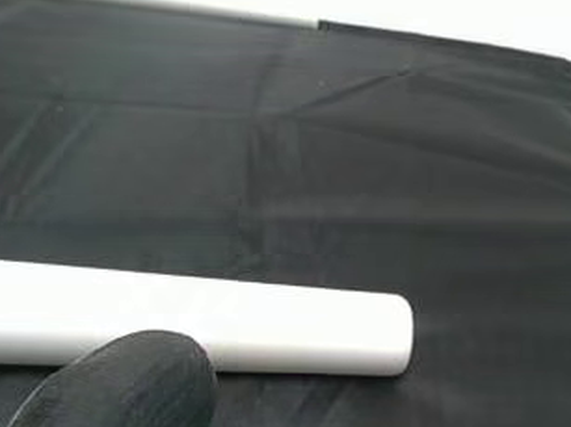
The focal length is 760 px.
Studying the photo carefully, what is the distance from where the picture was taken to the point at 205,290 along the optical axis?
21.9cm

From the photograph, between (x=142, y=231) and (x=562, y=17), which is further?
(x=562, y=17)

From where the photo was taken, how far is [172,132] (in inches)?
14.55

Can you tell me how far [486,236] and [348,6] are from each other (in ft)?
1.382

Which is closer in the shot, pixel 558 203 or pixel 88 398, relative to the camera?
pixel 88 398

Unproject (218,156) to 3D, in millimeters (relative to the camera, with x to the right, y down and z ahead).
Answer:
(-30, -25, 350)

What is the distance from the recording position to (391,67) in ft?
1.758

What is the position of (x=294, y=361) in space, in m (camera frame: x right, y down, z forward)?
(0.003, 0.042, 0.210)

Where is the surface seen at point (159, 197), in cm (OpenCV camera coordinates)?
(-5.0, -0.6, 30.4)

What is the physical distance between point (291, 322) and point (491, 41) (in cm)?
54.0

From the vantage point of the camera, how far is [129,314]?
208mm

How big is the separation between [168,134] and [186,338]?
0.278m

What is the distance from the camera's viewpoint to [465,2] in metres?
0.670

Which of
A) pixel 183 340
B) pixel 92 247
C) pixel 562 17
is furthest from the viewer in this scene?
pixel 562 17

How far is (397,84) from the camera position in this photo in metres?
0.499

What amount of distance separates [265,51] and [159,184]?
25.0 cm

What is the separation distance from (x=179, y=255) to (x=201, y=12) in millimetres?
414

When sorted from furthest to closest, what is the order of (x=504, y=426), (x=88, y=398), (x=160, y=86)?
(x=160, y=86), (x=504, y=426), (x=88, y=398)

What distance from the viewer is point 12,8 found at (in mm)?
555

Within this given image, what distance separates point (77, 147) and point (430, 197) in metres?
0.157

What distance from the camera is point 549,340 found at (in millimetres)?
239

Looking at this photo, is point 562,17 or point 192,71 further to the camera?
point 562,17

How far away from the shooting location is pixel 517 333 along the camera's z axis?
242mm
